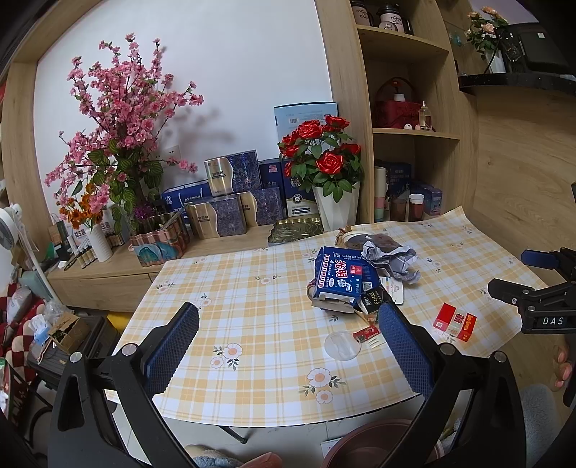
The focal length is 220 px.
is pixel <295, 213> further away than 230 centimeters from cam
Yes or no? no
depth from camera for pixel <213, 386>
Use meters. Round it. around 0.31 meters
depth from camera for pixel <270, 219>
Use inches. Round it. around 38 inches
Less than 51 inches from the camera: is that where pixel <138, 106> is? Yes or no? yes
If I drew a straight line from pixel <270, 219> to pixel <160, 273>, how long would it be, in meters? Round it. around 0.51 meters
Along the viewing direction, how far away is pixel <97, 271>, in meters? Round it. around 0.80 meters
